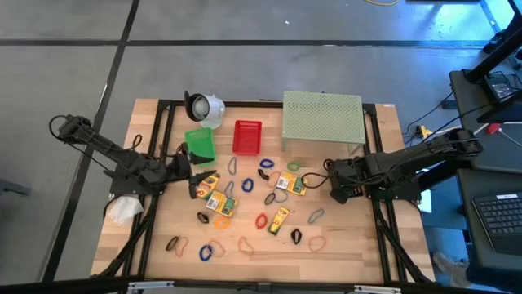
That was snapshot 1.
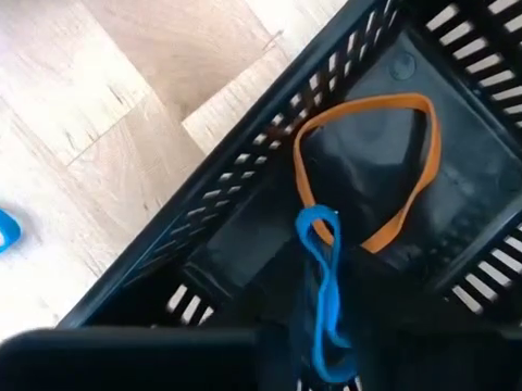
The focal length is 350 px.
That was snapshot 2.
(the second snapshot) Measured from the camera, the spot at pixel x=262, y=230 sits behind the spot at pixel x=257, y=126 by 0.057 metres.
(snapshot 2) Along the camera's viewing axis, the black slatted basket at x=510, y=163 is 0.128 metres out.
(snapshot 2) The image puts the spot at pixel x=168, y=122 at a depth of 0.137 metres.
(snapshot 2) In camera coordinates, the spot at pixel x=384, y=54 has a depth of 0.124 metres.
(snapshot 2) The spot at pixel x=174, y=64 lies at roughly 0.133 metres from the camera.
